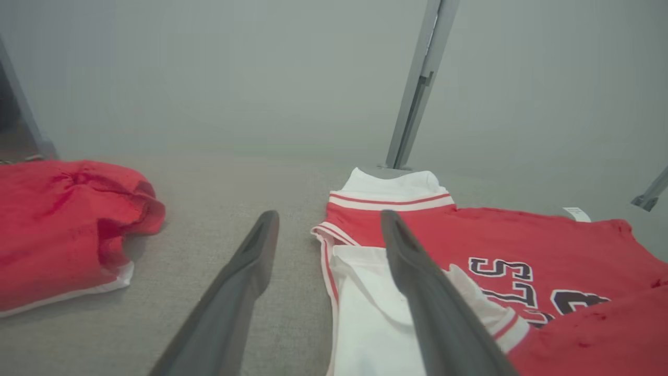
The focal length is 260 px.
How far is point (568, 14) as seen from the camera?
566 millimetres

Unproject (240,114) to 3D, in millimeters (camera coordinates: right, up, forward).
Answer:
(-237, 219, 641)

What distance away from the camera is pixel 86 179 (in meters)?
0.224

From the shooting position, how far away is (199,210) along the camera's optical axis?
26.6cm

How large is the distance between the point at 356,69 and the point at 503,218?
0.472m

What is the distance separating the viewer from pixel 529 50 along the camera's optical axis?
0.610 m

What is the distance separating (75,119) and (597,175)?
155.3 centimetres

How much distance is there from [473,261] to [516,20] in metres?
0.652

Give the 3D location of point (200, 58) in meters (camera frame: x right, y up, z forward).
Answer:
(-0.306, 0.325, 0.566)

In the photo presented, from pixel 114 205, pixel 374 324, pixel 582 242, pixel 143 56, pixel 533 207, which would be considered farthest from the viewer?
pixel 143 56

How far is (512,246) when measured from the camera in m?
0.280

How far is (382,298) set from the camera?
180mm

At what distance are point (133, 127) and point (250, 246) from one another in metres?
0.759

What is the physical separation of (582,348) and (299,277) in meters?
0.213

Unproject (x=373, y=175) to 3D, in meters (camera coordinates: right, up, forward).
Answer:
(0.061, 0.041, 0.402)

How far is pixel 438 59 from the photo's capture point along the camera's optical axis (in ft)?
2.030

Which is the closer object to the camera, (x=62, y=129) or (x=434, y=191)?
(x=434, y=191)

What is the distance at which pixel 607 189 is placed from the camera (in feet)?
2.803

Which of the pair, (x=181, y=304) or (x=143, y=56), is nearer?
(x=181, y=304)

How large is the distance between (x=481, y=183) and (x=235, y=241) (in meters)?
0.410

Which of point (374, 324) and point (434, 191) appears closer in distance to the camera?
point (374, 324)

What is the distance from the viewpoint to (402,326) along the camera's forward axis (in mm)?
171

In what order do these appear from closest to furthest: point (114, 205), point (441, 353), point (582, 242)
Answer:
point (441, 353)
point (114, 205)
point (582, 242)
